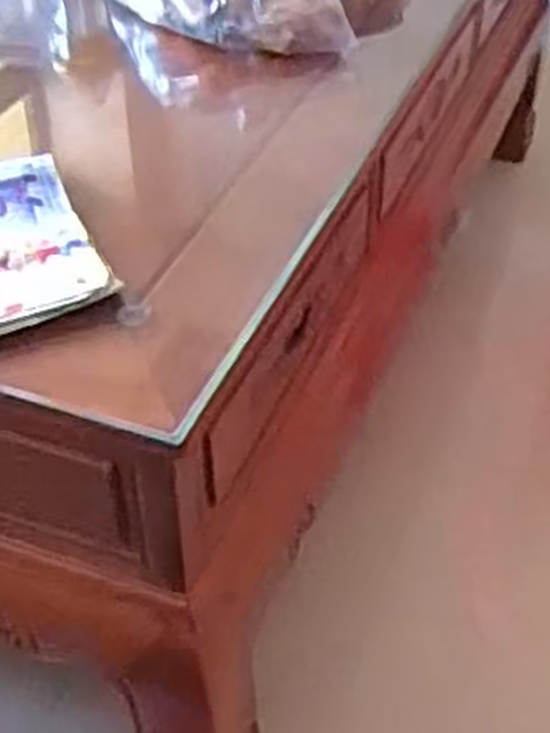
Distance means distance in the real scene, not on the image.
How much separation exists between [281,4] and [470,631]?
37.12 inches

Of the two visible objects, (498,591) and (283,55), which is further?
(498,591)

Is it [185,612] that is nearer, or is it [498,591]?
[185,612]

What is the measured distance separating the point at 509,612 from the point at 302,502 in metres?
0.665

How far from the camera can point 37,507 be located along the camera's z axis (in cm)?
83.4

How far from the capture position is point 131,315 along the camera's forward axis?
769mm

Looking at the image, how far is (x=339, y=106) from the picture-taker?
1.039 meters

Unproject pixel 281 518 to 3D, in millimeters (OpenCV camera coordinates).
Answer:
(6, 140, 978)

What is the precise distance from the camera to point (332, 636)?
1611mm

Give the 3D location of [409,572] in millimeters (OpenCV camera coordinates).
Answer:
(206, 316, 1625)

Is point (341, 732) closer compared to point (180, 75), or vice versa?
point (180, 75)

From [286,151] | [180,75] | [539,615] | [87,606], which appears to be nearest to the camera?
[87,606]

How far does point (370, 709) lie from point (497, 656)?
0.654ft

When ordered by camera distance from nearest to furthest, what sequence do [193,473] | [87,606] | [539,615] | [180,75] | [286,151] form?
[193,473]
[87,606]
[286,151]
[180,75]
[539,615]

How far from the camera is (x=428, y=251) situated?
1.381 m

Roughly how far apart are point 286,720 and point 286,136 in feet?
2.990

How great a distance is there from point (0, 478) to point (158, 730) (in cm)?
26.4

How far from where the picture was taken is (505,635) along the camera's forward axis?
60.74 inches

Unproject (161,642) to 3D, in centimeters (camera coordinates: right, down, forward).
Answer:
(-9.1, 22.2, 86.0)

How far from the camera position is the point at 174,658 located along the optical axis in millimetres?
864

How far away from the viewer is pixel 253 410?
0.876 meters

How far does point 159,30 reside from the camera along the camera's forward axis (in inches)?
44.42

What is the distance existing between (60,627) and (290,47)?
0.610 meters
